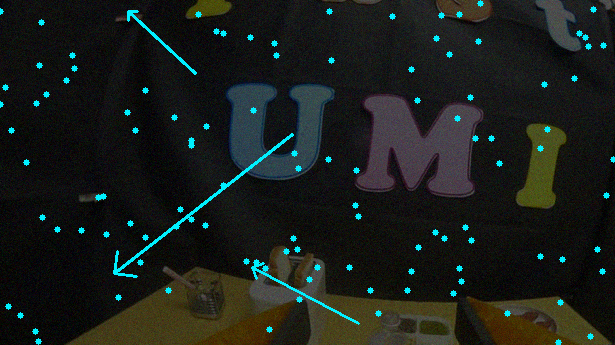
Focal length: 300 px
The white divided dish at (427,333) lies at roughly 0.538 m from the camera.
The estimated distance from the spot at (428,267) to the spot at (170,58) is 1.121 m.
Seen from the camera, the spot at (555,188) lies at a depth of 0.726 m.
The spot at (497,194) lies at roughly 0.754 m from the camera.
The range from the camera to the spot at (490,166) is 0.754 m.
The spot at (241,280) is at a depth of 0.830 m.
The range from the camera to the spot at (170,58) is 0.880 m.
